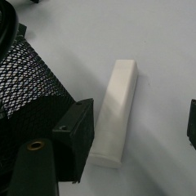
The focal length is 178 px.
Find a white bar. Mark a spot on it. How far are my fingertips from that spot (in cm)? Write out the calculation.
Where the fingertips would meet: at (138, 108), depth ≈ 11.2 cm
White bar: at (117, 114), depth ≈ 12.8 cm
Ahead = object depth − fingertip depth = 12.8 − 11.2 = 1.6 cm
Right of the fingertips ≈ -1.4 cm
Down from the fingertips ≈ 0.6 cm
Straight-line distance = √(ahead² + right² + down²) = √(1.6² + (-1.4)² + 0.6²) = 2.2 cm
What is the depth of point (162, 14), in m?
0.216
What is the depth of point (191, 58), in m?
0.170
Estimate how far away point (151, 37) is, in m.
0.196
